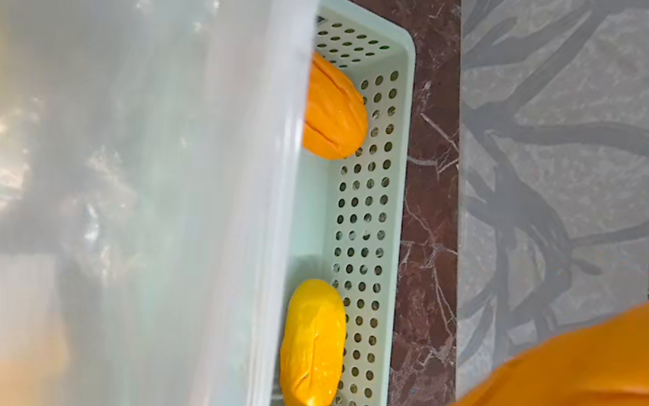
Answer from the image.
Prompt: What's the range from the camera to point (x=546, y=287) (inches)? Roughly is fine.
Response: 28 in

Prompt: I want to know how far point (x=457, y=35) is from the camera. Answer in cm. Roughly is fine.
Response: 72 cm

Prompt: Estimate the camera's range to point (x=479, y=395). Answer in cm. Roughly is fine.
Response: 13 cm

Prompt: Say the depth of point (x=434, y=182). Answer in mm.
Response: 674 mm

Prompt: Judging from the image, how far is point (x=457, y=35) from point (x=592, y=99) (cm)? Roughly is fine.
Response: 16 cm

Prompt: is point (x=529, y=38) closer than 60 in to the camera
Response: yep

